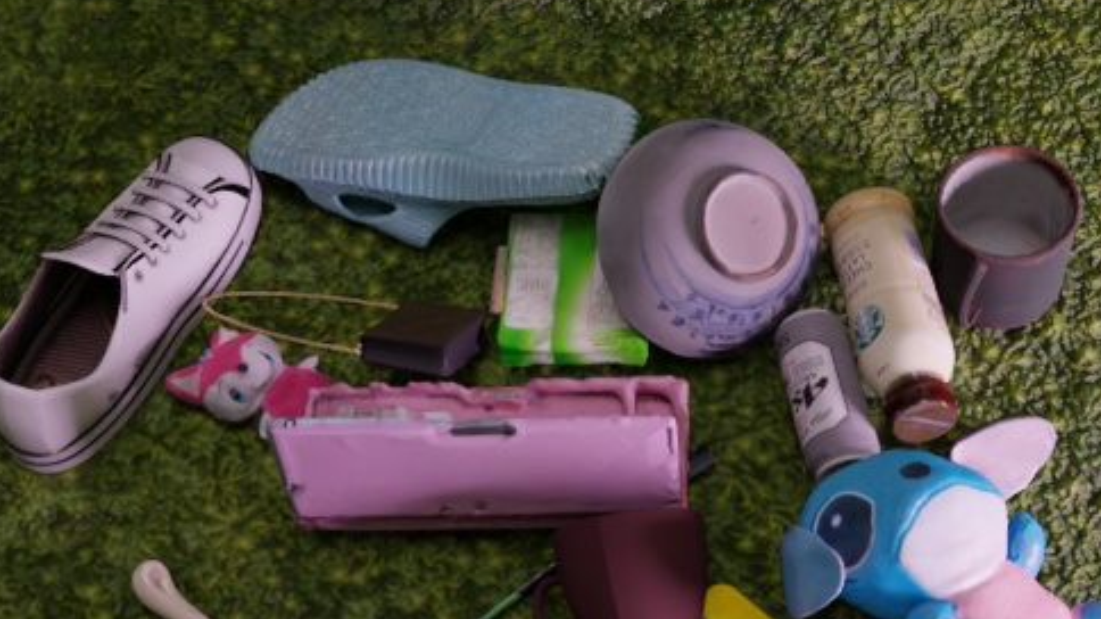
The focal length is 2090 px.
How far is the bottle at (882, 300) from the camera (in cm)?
124.9
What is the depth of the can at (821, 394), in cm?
124.0
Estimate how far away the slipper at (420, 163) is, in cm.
132.8
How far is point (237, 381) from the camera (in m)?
1.25
